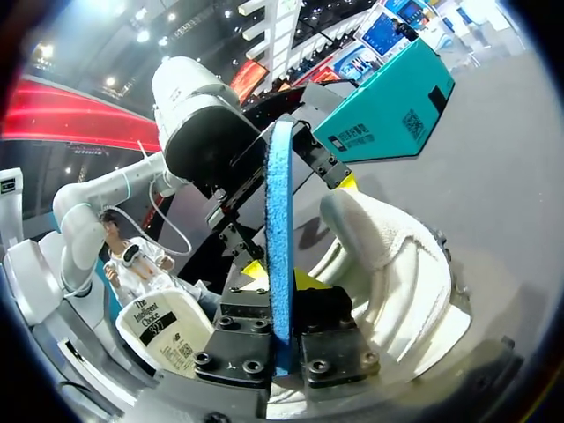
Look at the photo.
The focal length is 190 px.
When you look at this photo, can you tell me which of the two, the point at [435, 175] or the point at [375, 298], is positioned farther away from the camera that took it? -> point at [435, 175]
how far away is the point at [196, 256] from the camera in this shot
Answer in millimetres. -> 2582
Which one is more distant from the lens: the point at [390, 100] or the point at [315, 46]? -> point at [315, 46]
Estimate how far from the lens the point at [263, 124] is. Answer in millimetres. -> 2570
